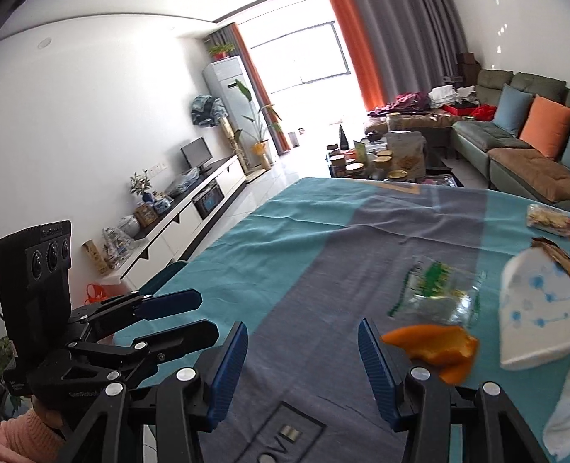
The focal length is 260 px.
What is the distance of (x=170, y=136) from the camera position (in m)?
2.455

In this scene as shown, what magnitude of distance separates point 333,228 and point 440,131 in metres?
2.161

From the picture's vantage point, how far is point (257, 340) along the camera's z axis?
0.214 meters

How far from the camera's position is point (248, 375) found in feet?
0.604

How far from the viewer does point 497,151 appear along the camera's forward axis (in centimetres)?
105.3

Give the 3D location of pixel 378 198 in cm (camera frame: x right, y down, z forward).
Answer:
(13.2, -4.9, 34.4)

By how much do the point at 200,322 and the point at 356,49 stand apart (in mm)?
3681

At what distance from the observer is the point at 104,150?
1.696 metres

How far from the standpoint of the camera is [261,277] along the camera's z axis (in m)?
0.288

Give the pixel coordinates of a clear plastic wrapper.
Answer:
[436,296]

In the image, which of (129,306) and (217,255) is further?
(217,255)

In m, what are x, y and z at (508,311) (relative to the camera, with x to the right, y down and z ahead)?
(0.150, 0.048, 0.115)

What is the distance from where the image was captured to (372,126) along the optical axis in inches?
79.58

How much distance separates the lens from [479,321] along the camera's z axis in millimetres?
146

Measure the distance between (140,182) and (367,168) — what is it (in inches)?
75.21

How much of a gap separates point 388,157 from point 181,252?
1.694 m

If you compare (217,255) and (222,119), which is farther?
(222,119)

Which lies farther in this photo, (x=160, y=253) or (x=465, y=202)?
(x=160, y=253)
